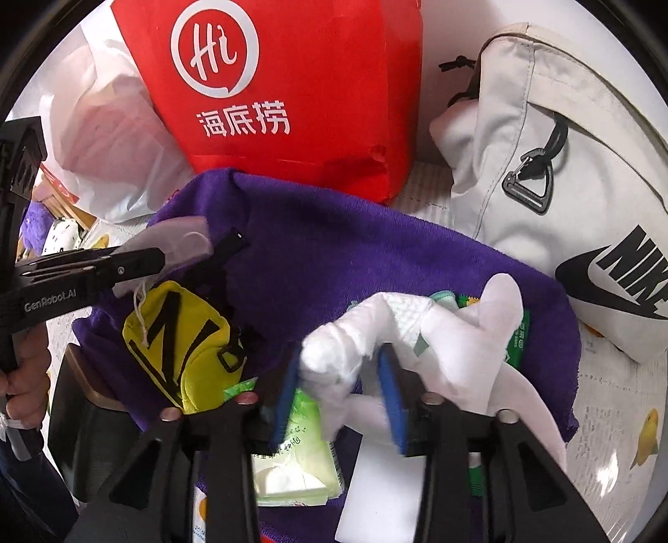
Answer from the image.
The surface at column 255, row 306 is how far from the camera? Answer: Around 0.177 m.
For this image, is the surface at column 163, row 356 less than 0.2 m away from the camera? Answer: Yes.
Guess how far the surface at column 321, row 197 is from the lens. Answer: Around 0.179 m.
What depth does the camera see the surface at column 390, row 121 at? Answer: Around 0.131 m.
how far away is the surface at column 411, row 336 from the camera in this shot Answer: Around 0.118 m.
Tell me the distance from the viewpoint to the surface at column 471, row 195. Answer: Around 0.151 m.
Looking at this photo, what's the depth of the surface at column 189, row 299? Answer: Around 0.155 m.
